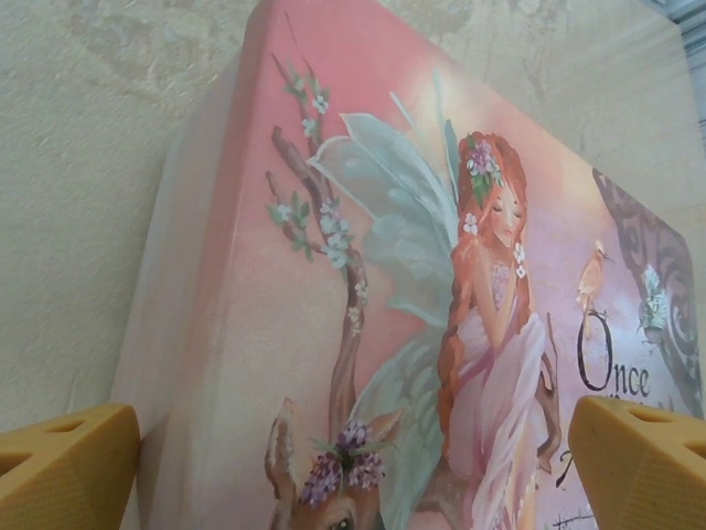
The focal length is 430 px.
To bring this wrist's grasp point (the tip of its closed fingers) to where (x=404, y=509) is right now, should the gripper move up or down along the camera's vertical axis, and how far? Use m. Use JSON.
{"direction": "down", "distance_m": 0.023}

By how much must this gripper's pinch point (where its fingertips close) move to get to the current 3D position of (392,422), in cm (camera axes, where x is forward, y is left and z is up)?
(1.2, -0.9, -0.4)

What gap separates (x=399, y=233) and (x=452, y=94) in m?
0.058

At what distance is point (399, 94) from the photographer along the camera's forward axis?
127 millimetres

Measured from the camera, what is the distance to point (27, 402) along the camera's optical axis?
0.434 feet

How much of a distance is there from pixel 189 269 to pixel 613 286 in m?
0.161

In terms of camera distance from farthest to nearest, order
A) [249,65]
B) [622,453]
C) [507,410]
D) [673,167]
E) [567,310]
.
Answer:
[673,167]
[567,310]
[507,410]
[249,65]
[622,453]

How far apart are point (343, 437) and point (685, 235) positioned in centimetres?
50.3

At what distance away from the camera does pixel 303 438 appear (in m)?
0.093

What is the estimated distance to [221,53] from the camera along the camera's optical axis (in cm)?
18.5

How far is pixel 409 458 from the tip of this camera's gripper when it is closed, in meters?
0.022

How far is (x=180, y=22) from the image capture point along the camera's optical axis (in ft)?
0.581

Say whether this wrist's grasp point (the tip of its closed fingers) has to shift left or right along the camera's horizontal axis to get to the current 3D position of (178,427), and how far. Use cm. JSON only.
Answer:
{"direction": "left", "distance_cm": 3.5}

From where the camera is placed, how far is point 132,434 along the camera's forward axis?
0.090m

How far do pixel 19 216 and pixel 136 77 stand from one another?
0.067 metres

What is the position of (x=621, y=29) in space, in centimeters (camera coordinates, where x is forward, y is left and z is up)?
(42.9, -27.4, 23.6)

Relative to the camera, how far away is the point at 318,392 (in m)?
0.097

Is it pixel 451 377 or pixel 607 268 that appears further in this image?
pixel 607 268

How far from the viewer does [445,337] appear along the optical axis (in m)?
0.120

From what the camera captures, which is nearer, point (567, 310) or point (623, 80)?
point (567, 310)

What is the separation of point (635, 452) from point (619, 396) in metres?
0.106

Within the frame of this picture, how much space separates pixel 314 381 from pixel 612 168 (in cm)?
38.2

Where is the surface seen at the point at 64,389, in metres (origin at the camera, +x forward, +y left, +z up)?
(0.138, 0.092, -0.040)

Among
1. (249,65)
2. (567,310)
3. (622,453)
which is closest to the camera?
(622,453)

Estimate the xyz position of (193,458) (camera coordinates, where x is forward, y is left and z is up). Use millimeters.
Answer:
(78, 28, -35)

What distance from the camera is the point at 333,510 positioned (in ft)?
0.299

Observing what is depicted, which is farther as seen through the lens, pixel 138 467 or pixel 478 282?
pixel 478 282
